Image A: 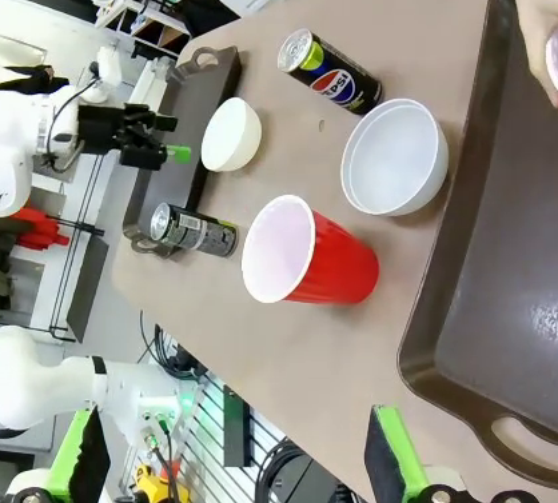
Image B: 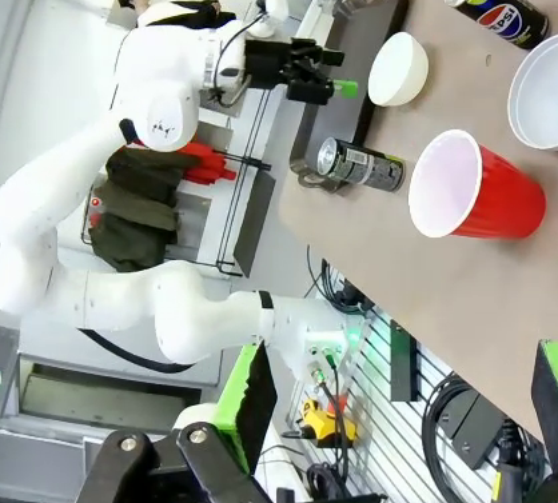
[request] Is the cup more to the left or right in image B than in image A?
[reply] right
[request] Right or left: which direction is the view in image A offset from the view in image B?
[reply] right
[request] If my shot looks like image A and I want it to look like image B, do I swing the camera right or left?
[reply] left
